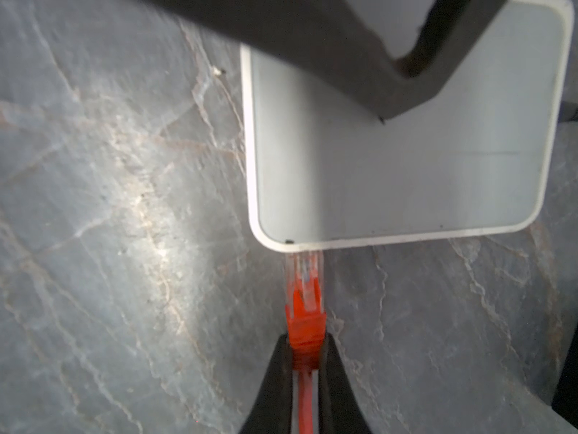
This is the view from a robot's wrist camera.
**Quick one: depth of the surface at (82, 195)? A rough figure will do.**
Its depth is about 8 cm.

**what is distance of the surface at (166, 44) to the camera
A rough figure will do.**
Approximately 8 cm.

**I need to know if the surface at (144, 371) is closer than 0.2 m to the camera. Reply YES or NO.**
YES

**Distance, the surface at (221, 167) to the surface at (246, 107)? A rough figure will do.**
I'd say 3 cm.

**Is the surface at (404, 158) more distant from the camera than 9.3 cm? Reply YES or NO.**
NO

